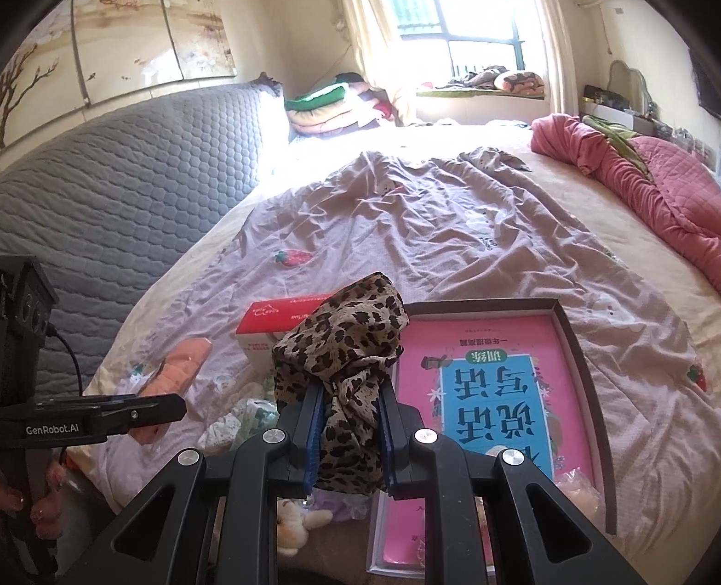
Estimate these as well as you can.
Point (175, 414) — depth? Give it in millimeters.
It's roughly 141 millimeters from the lens.

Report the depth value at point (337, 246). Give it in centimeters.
Maybe 56.9 centimeters.

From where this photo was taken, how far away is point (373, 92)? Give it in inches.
Point (373, 92) sits about 81.5 inches away.

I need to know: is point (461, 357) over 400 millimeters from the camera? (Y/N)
N

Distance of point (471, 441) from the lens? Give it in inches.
I'd estimate 9.2 inches.

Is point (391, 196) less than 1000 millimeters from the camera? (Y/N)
Y

